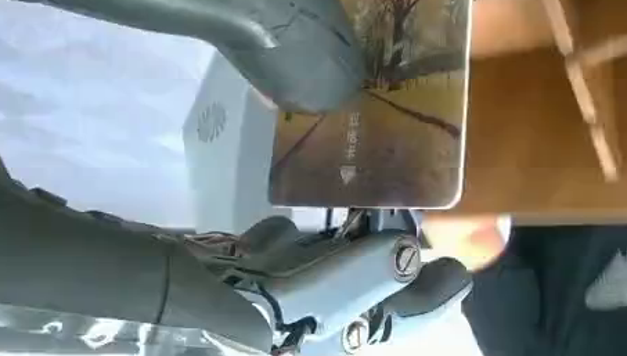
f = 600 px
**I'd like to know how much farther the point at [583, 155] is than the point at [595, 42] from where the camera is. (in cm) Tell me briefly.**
About 6.6 cm further away.

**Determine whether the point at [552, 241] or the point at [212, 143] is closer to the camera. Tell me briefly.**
the point at [552, 241]

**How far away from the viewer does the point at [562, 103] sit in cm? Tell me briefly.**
The point at [562, 103] sits about 23.5 cm away.

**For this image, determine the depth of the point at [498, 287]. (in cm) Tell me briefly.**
Maybe 78.5 cm.

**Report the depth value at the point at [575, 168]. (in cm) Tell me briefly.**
The camera is 22.7 cm from the point at [575, 168].

